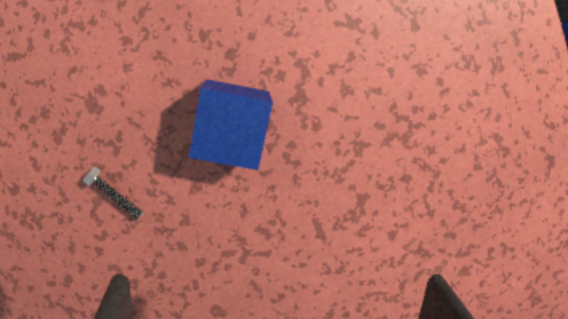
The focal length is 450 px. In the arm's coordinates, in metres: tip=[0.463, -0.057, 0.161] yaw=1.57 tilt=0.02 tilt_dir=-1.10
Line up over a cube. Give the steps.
Cube: at (231, 124)
Going straight down, the gripper lands at: (259, 149)
Gap right in the picture ≈ -0.013 m
Gap up in the picture ≈ 0.018 m
Picture right, in the arm's axes = (cos(yaw), sin(yaw)) = (cos(1.57), sin(1.57)) = (0.001, 1.000)
Picture up, in the arm's axes = (-sin(yaw), cos(yaw)) = (-1.000, 0.001)
Move = gap right × picture right + gap up × picture up = -0.013 × (0.001, 1.000) + 0.018 × (-1.000, 0.001) = (-0.018, -0.013) m
Goal = tip + move = (0.463, -0.057) + (-0.018, -0.013) = (0.445, -0.070) m
Distance to move = √((-0.018)² + (-0.013)²) = 0.022 m
Already lined up (within 0.02 m)? 0.022 ≥ 0.02, so no
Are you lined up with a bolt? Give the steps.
Bolt: at (111, 193)
Going straight down, the gripper lands at: (259, 149)
Gap right in the picture ≈ -0.071 m
Gap up in the picture ≈ -0.023 m
Picture right, in the arm's axes = (cos(yaw), sin(yaw)) = (cos(1.57), sin(1.57)) = (0.001, 1.000)
Picture up, in the arm's axes = (-sin(yaw), cos(yaw)) = (-1.000, 0.001)
Move = gap right × picture right + gap up × picture up = -0.071 × (0.001, 1.000) + (-0.023) × (-1.000, 0.001) = (0.023, -0.071) m
Goal = tip + move = (0.463, -0.057) + (0.023, -0.071) = (0.486, -0.128) m
Distance to move = √(0.023² + (-0.071)²) = 0.075 m
Lined up (within 0.02 m)? 0.075 ≥ 0.02, so no
